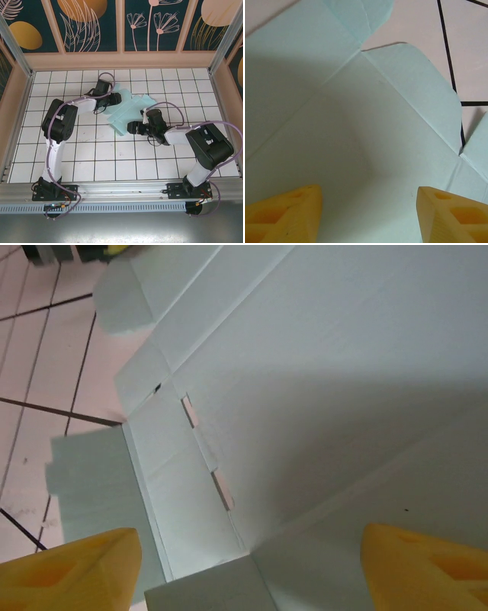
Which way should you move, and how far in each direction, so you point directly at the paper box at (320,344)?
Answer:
right by 2.8 centimetres and up by 5.0 centimetres
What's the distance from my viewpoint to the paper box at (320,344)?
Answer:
11.9 centimetres
